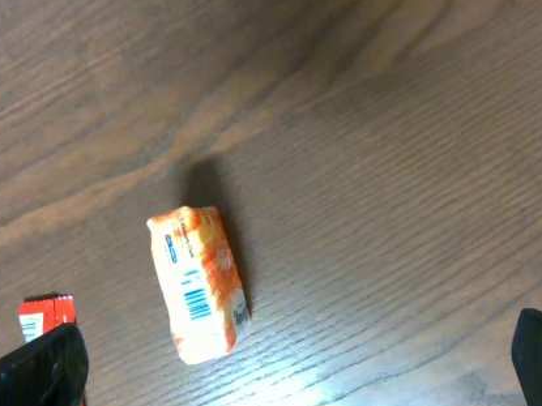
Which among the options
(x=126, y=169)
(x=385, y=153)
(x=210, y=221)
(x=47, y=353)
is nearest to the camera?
(x=47, y=353)

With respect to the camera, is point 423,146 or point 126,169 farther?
point 126,169

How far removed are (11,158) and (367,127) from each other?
227mm

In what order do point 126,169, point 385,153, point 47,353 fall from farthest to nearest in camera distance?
point 126,169
point 385,153
point 47,353

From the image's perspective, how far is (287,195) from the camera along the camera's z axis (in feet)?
0.84

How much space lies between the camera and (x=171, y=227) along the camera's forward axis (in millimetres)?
209

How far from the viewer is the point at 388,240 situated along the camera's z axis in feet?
0.81

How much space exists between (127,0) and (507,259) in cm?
28.0

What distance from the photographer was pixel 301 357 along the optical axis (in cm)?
25.3

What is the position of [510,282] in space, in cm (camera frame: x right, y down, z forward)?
(13.8, 4.6, 23.8)

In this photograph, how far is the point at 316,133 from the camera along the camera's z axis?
0.832 feet

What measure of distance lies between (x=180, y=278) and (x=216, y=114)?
10.6cm

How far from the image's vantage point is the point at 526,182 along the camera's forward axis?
237 millimetres

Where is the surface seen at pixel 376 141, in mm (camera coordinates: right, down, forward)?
(63, -36, 249)

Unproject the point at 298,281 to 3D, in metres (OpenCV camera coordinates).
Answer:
(0.017, 0.047, 0.254)

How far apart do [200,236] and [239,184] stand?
2.29 inches

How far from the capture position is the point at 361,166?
25.0 centimetres

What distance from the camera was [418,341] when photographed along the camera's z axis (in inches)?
9.61

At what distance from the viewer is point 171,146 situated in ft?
0.87

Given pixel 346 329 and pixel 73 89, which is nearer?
pixel 346 329

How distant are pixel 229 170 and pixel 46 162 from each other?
0.12 meters

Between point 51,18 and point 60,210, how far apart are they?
0.407 feet

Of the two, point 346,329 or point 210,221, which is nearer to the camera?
point 210,221
